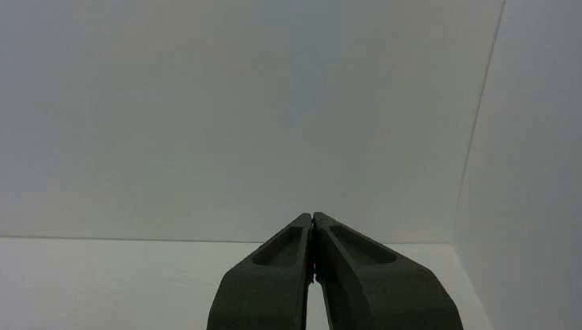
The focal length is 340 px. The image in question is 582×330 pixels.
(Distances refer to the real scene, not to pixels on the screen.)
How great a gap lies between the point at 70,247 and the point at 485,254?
2.129ft

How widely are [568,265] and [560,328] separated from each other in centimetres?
6.6

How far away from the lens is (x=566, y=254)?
32.8 cm

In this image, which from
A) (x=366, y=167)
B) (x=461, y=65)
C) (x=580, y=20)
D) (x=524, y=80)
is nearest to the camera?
(x=580, y=20)

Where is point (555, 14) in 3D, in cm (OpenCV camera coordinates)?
(26.7, -15.2, 33.7)

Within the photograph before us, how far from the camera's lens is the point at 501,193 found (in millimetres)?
419

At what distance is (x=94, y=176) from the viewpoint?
1.750 ft

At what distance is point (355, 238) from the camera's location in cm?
10.7

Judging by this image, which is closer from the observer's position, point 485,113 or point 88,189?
point 485,113

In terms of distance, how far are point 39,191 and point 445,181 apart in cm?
64.5

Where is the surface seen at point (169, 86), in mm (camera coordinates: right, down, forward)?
(-165, -107, 463)

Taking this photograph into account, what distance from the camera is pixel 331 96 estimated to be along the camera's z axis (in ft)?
1.500

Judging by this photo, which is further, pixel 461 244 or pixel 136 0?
pixel 461 244

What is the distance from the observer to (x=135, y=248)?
570mm

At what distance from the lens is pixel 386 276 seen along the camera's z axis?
0.081 m

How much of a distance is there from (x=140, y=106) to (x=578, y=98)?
20.09 inches

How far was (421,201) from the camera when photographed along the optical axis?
0.526m

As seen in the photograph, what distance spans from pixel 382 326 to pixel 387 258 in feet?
0.082

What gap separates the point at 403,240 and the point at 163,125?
417mm

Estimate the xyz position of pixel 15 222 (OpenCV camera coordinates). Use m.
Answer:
(-0.473, 0.099, 0.584)

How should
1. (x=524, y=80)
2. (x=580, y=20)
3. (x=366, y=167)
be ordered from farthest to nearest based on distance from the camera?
(x=366, y=167), (x=524, y=80), (x=580, y=20)

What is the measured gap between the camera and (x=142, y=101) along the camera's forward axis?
1.559ft

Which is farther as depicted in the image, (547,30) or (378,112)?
(378,112)
